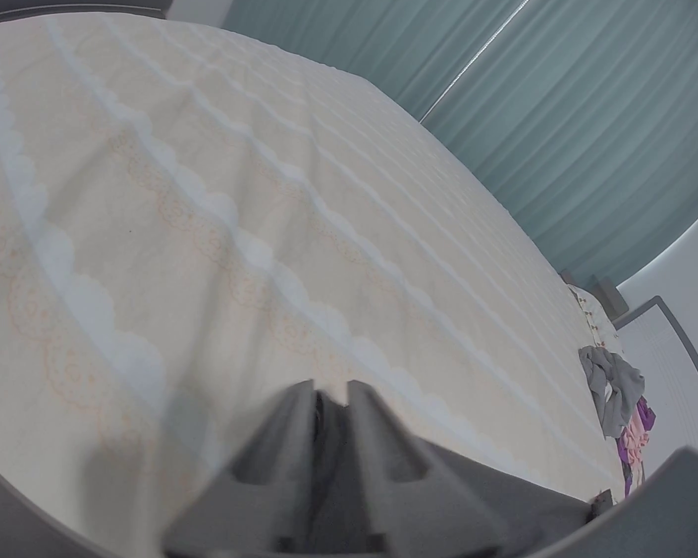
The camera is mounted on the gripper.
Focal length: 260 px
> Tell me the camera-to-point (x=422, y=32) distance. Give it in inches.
Roughly 41.0 in.
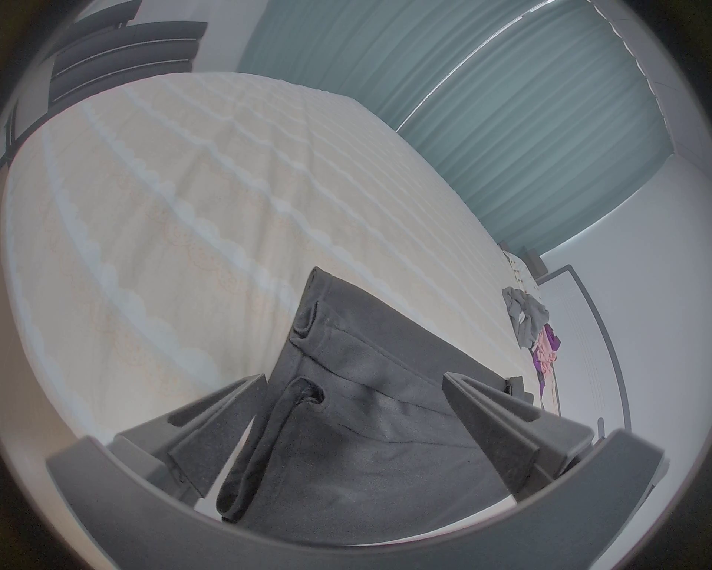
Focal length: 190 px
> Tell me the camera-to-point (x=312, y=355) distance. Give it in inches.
Roughly 5.2 in.
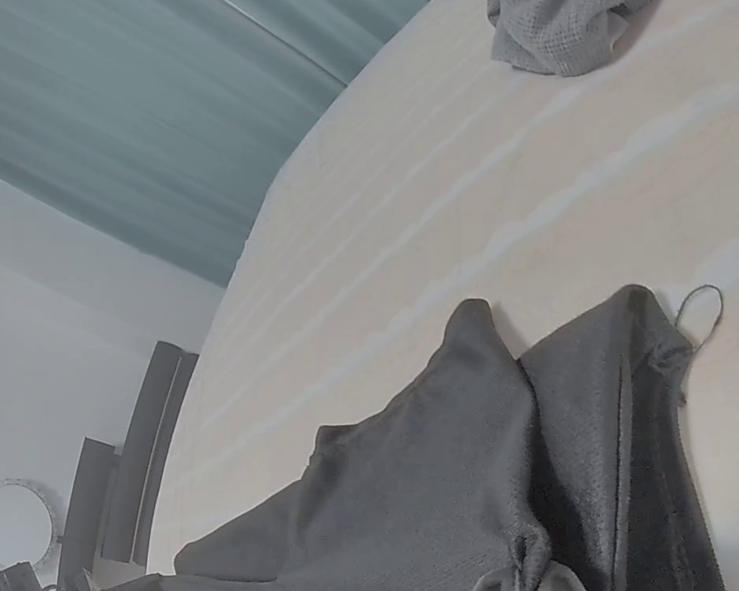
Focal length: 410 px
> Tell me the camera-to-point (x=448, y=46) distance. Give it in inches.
Roughly 20.3 in.
